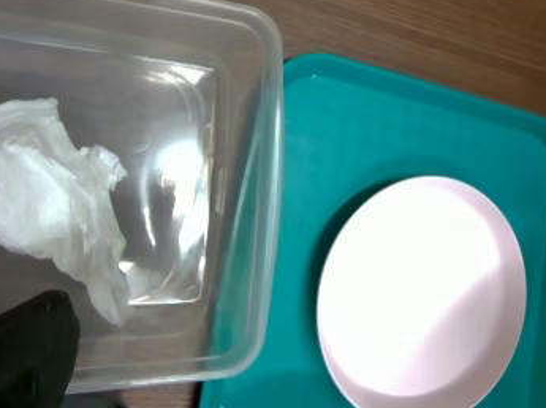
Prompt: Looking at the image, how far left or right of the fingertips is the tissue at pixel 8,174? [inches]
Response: Left by 6.3 in.

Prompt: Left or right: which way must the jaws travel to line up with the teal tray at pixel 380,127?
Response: Right.

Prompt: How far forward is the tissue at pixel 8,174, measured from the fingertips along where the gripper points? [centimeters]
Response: Approx. 15.2 cm.

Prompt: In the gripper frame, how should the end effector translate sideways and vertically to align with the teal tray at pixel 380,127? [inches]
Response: Right by 1.7 in and down by 3.9 in.

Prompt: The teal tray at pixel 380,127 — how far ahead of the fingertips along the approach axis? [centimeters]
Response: Approx. 29.7 cm.

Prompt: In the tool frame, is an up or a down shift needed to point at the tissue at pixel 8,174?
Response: Down.

